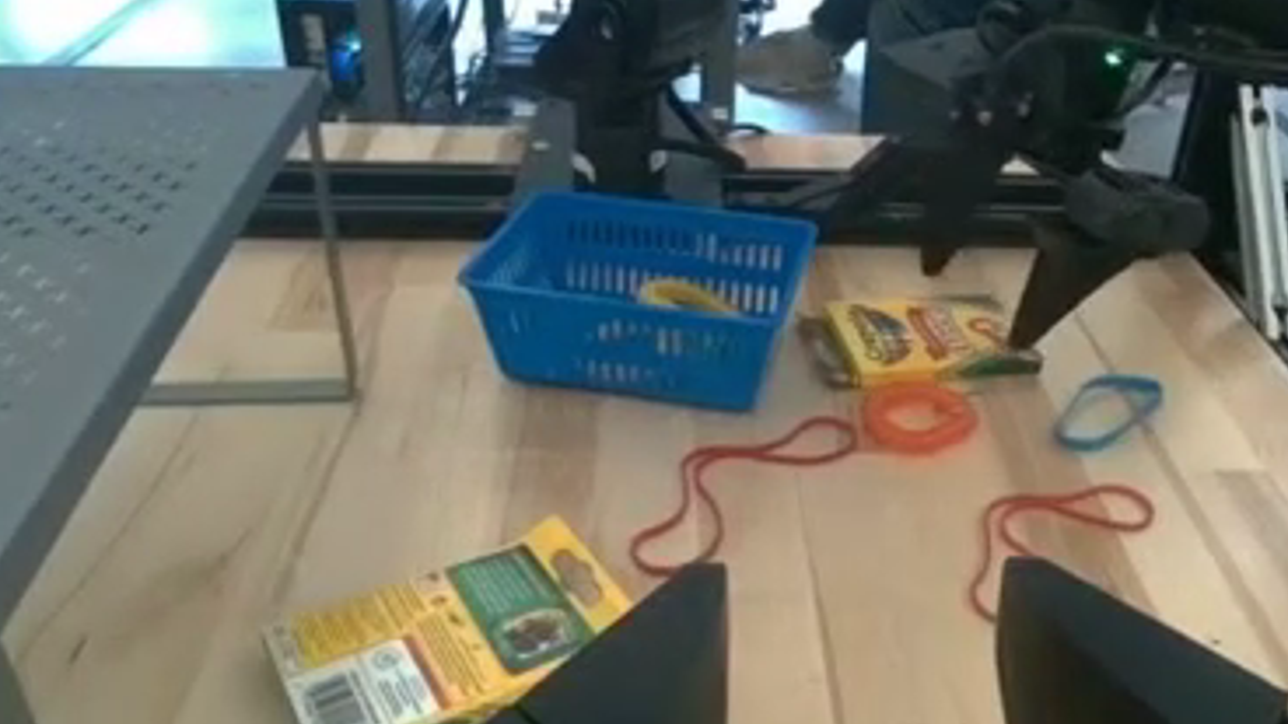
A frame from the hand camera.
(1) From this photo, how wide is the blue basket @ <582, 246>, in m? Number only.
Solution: 0.16
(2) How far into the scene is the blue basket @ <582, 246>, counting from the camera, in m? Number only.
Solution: 0.62
